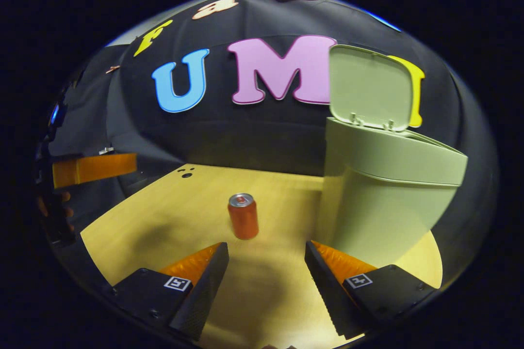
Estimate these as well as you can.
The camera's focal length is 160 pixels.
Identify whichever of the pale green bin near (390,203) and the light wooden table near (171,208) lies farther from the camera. The light wooden table.
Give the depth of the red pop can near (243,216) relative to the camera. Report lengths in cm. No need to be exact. 33 centimetres.
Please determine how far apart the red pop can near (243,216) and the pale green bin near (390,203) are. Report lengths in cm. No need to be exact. 28 centimetres.
